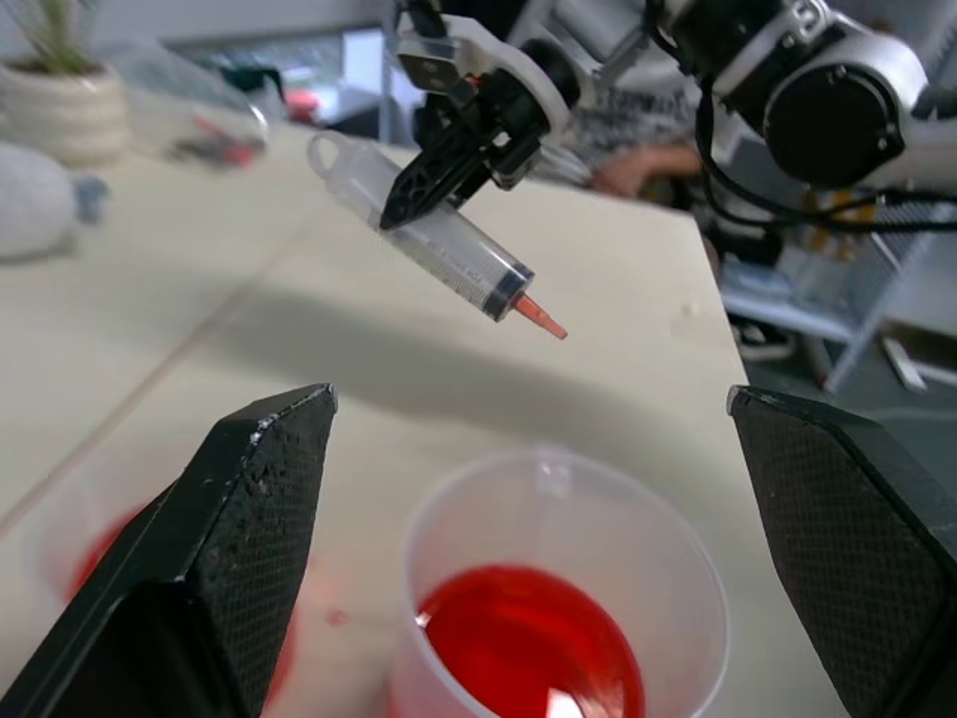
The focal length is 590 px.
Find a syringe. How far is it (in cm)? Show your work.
Pixel: (443, 243)
Opposite edges: (418, 263), (458, 213)
Size in the image = √((458 − 418)² + (263 − 213)²) = 64 px
Real size ≈ 3.4 cm
Depth = focal length × real size ÷ size in the image = 590 × 3.4 ÷ 64 = 31.3 cm
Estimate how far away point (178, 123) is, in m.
0.586
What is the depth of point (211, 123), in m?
0.603
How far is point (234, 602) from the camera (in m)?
0.063
